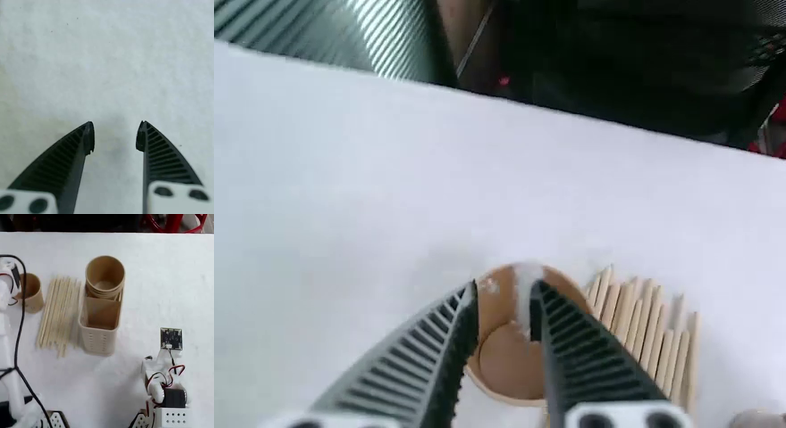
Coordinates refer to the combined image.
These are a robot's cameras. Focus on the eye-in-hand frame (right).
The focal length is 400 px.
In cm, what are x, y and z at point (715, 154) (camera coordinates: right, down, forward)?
(19.8, -5.5, 37.4)

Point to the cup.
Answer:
[513, 361]

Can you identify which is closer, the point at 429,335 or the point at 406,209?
the point at 429,335

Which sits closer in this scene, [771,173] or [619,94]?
[771,173]

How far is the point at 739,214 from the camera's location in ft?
1.12

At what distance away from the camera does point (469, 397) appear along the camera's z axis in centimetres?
27.1

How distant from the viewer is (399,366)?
0.306 ft

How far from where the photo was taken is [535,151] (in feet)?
1.23

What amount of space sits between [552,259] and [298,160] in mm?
244

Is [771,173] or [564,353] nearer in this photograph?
[564,353]

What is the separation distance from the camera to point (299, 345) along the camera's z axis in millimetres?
285

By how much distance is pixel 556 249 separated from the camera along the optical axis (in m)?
0.33

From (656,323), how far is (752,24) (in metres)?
0.49

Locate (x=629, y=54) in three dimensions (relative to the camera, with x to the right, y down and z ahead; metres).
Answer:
(0.202, -0.252, 0.639)

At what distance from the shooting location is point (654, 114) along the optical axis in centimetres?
70.9

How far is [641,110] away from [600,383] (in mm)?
696

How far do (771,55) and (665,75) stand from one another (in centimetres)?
14.9

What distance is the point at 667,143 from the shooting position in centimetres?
38.0
